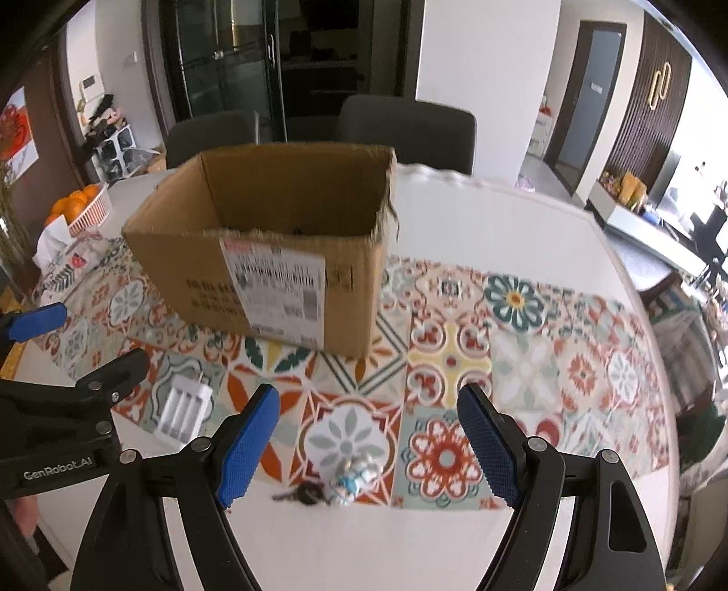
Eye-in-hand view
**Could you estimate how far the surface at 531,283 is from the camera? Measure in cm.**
35.0 cm.

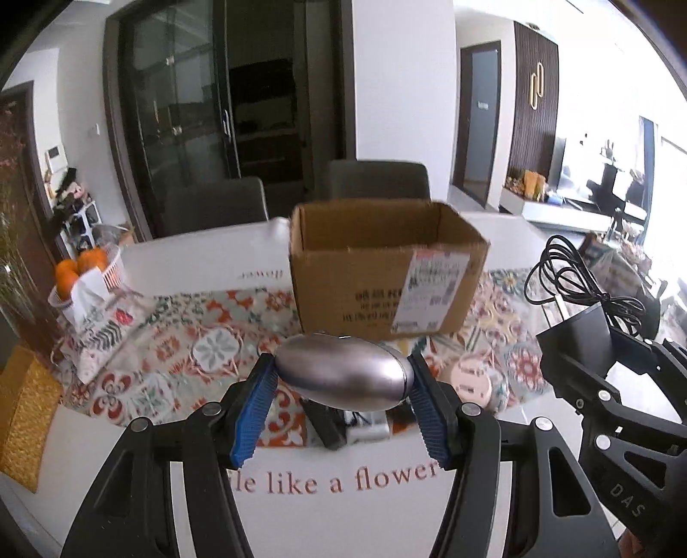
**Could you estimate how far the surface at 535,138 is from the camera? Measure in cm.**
187.0 cm.

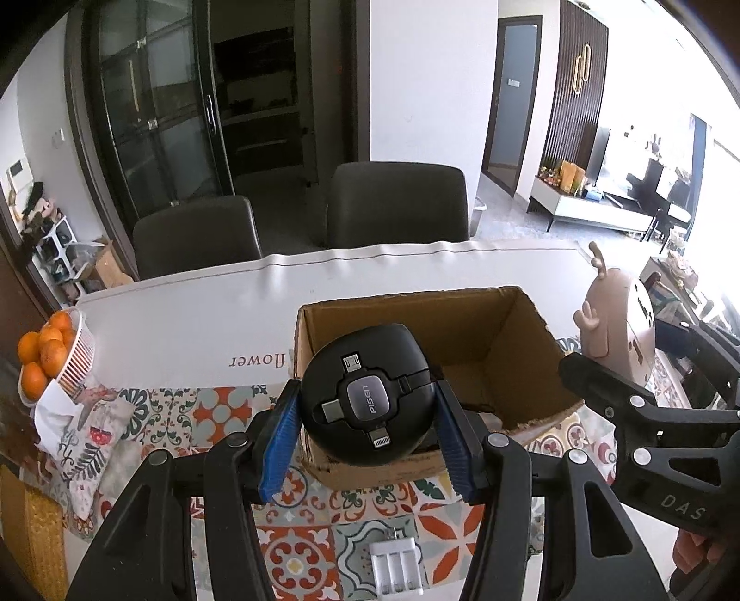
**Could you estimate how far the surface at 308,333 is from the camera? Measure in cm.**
27.9 cm.

